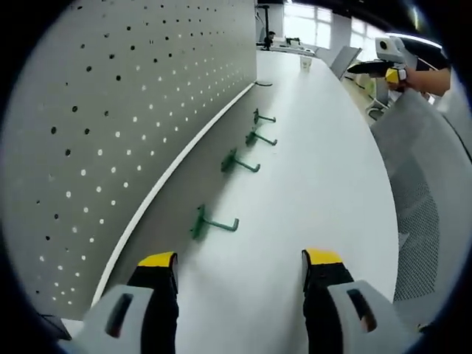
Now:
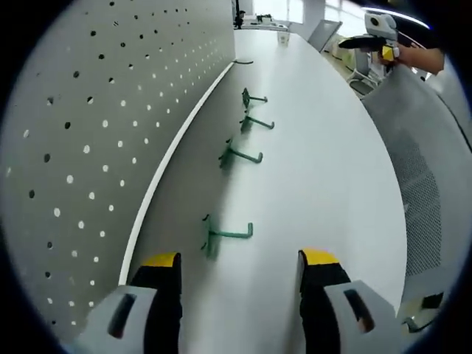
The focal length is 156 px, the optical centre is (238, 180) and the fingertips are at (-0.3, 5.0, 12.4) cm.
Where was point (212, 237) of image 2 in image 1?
[202, 224]
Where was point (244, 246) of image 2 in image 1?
[228, 237]
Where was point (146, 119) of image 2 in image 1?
[154, 134]
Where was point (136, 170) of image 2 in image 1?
[140, 176]
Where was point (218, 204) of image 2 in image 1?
[214, 199]
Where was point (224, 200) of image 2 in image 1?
[219, 197]
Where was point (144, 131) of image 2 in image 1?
[151, 144]
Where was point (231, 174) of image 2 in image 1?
[231, 178]
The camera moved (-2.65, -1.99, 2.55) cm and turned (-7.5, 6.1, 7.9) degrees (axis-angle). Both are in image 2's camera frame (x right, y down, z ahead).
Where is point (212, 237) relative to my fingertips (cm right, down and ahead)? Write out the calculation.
In image 1: (202, 224)
Lens distortion: small
Without the rotation = (202, 224) rotated by (7.5, -6.1, -7.9) degrees = (190, 209)
Parallax in y = 209 - 237 = -28 px
Pixels from centre = 209 - 180 = 29 px
Depth = (focal length * move down - pixels from centre * move ahead) / parallax = (156 * (-1.99) - 29 * 2.55) / (-28) = (-310.44 - 73.95) / (-28) = -384.39 / (-28) = 13.7 cm
Right of the camera ≈ -2.4 cm
Down from the camera ≈ 5.3 cm
From the fingertips = (right, down, depth) - fingertips = (-2.4, 5.3, 13.7) - (-0.3, 5.0, 12.4) = (-2.1, 0.3, 1.3) cm
Between the fingers? maybe
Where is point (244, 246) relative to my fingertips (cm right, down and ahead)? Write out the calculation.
In image 1: (228, 237)
Lens distortion: small
Without the rotation = (228, 237) rotated by (7.5, -6.1, -7.9) degrees = (218, 217)
Parallax in y = 217 - 246 = -29 px
Pixels from centre = 217 - 180 = 37 px
Depth = (focal length * move down - pixels from centre * move ahead) / parallax = (156 * (-1.99) - 37 * 2.55) / (-29) = (-310.44 - 94.35) / (-29) = -404.79 / (-29) = 14.0 cm
Right of the camera ≈ 0.6 cm
Down from the camera ≈ 6.3 cm
From the fingertips = (right, down, depth) - fingertips = (0.6, 6.3, 14.0) - (-0.3, 5.0, 12.4) = (0.9, 1.3, 1.6) cm
Between the fingers? maybe
